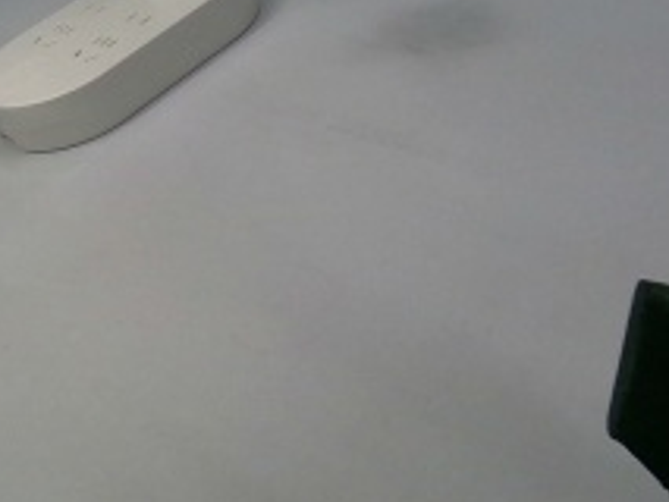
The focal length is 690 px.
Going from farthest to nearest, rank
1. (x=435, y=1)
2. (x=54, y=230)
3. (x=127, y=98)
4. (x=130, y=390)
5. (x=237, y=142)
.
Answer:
(x=435, y=1) > (x=127, y=98) > (x=237, y=142) > (x=54, y=230) > (x=130, y=390)

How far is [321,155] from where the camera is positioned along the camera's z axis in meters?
0.294

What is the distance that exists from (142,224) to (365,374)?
0.408 feet

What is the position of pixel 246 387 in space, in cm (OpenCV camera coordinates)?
(-2.9, 4.4, 21.7)

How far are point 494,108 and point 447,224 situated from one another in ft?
0.227

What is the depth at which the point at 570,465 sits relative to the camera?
18.5 centimetres

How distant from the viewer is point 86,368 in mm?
232

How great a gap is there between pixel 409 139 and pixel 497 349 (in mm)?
109

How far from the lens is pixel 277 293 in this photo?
243 mm

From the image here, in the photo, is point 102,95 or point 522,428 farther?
point 102,95

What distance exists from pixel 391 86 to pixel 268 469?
0.190 m

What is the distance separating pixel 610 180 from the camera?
0.253 m

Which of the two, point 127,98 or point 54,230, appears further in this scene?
point 127,98

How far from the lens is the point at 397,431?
19.9 cm

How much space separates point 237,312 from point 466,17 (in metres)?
0.200

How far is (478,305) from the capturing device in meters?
0.225

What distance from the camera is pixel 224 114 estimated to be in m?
0.330

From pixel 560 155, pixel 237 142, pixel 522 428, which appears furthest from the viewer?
pixel 237 142

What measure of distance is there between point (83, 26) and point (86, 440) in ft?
0.831

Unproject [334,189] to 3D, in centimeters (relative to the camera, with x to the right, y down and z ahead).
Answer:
(-0.1, -2.4, 27.6)

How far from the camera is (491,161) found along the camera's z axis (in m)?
0.271

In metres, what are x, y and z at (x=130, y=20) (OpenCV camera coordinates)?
(-0.111, -0.126, 0.358)

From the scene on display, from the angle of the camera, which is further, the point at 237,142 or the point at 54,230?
the point at 237,142
